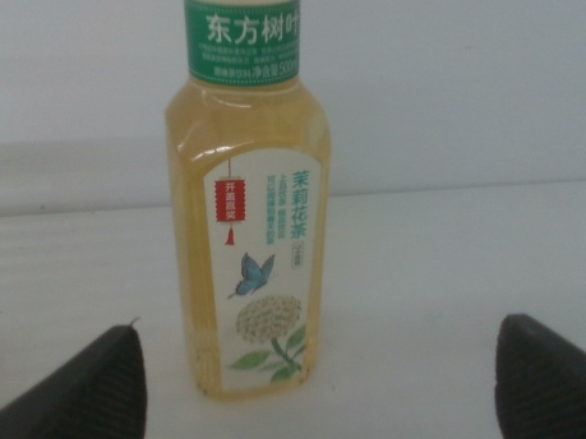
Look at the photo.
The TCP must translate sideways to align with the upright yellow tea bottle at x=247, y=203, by 2 centimeters to the left.
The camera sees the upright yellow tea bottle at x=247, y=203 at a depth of 21 centimeters.
